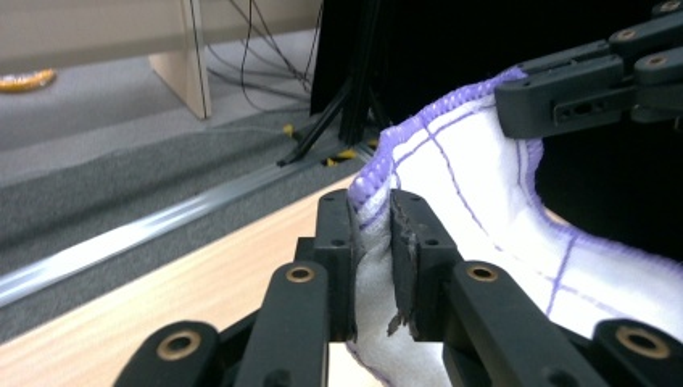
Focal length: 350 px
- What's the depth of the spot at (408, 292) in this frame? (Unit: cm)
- 7.8 cm
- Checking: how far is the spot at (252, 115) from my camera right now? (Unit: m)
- 1.625 m
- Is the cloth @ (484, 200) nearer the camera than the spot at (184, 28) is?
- yes
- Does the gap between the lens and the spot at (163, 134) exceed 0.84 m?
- yes
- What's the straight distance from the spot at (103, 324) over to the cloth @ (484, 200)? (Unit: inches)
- 12.4 in
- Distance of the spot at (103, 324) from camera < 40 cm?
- yes
